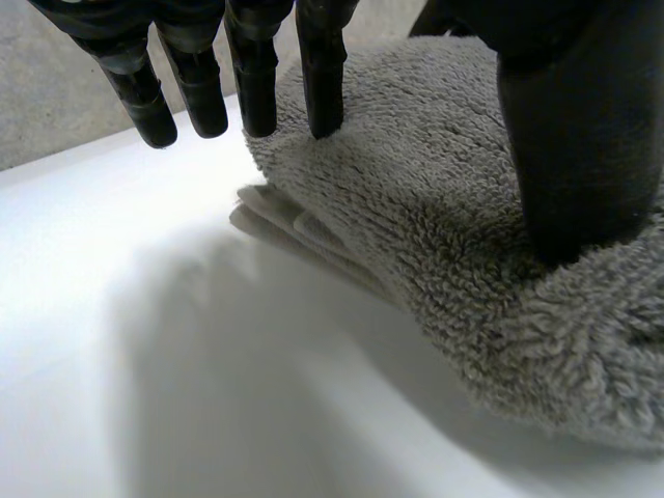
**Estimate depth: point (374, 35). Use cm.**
83 centimetres.

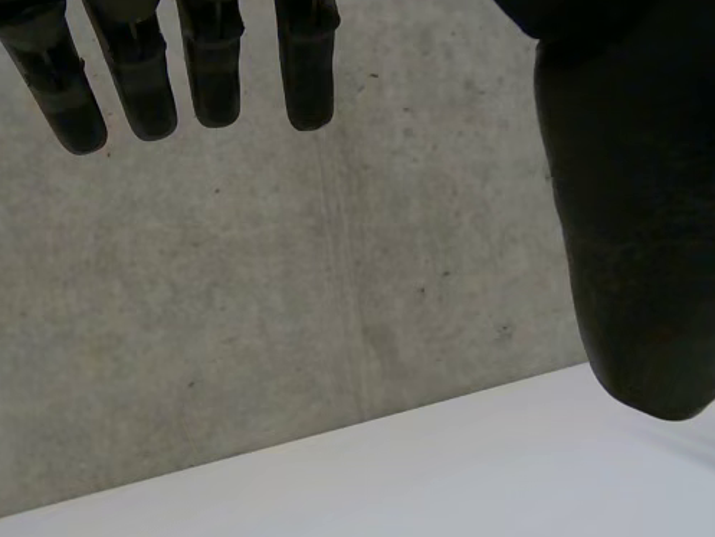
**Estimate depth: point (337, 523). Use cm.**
49 centimetres.

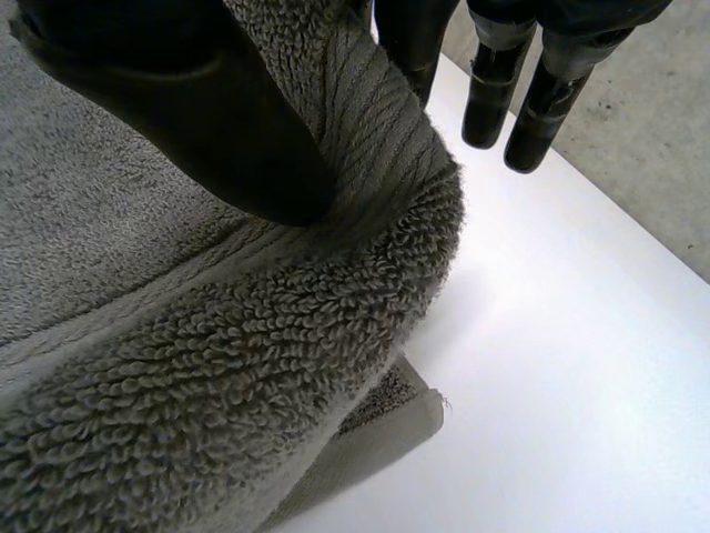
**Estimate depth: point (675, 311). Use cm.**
42 centimetres.

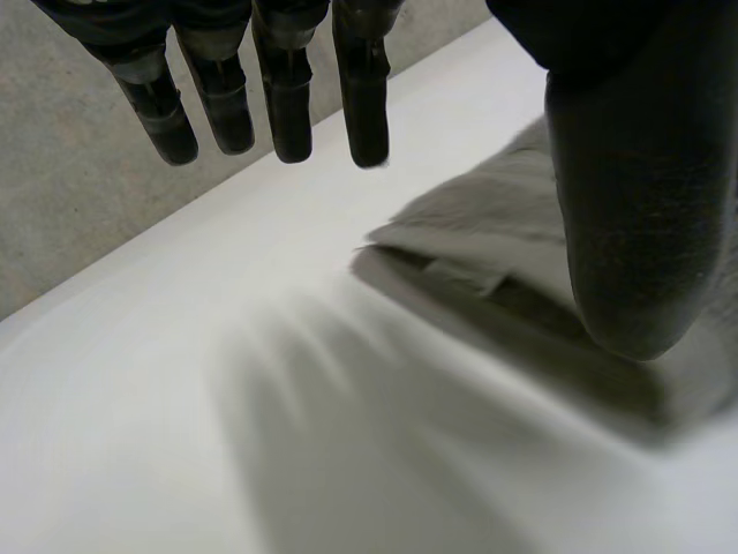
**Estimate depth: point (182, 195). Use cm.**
64 centimetres.

